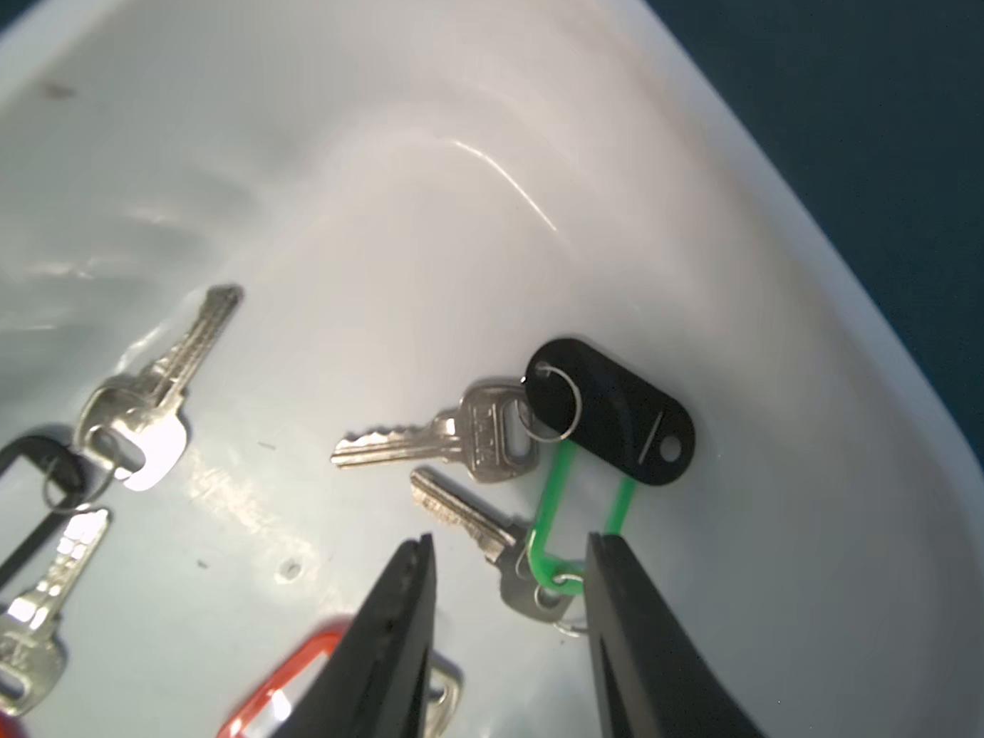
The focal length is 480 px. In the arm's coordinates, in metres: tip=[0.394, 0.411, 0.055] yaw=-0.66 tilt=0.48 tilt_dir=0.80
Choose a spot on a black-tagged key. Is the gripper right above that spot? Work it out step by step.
Black-tagged key: pixel (637, 432)
Spot straight below the gripper: (512, 513)
Offset right in the image ~ 0.031 m
Offset up in the image ~ 0.022 m
Image right, in the arm's axes = (cos(yaw), sin(yaw)) = (cos(-0.66), sin(-0.66)) = (0.790, -0.613)
Image up, in the arm's axes = (-sin(yaw), cos(yaw)) = (0.613, 0.790)
Move = offset right * image right + offset up * image up = 0.031 * (0.790, -0.613) + 0.022 * (0.613, 0.790) = (0.038, -0.002) m
New position = tip + move = (0.394, 0.411) + (0.038, -0.002) = (0.432, 0.409) m
Distance to move = sqrt(0.038**2 + (-0.002)**2) = 0.038 m
Lined up (within 0.02 m)? 0.038 >= 0.02, so no
